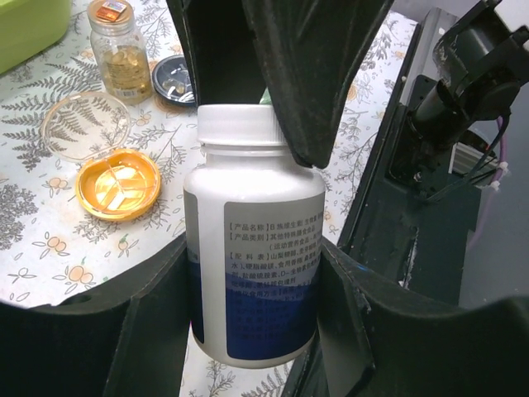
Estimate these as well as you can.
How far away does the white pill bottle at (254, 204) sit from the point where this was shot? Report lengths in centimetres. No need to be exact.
9cm
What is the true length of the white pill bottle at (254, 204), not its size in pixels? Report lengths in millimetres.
86mm
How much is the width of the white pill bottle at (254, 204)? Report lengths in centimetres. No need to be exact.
5cm
